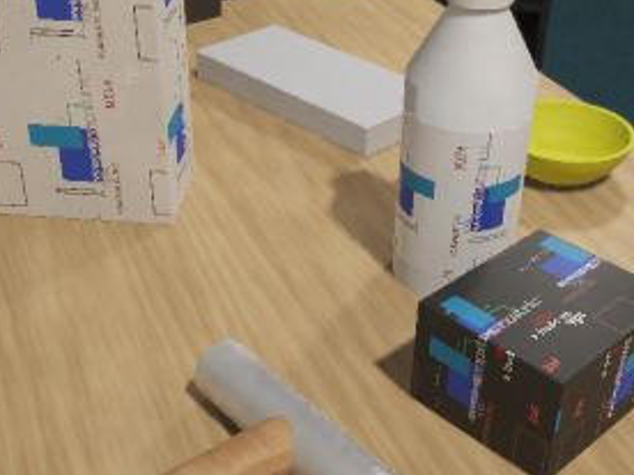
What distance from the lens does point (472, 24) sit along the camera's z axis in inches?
17.01

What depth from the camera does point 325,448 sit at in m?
0.371

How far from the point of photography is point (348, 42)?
0.779 meters

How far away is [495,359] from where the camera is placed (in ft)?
1.260

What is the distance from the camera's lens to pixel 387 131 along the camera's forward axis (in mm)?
624

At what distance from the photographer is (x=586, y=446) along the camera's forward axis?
40.6 centimetres

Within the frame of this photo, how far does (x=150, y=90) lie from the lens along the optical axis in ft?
1.667

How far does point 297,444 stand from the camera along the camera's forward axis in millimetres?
377
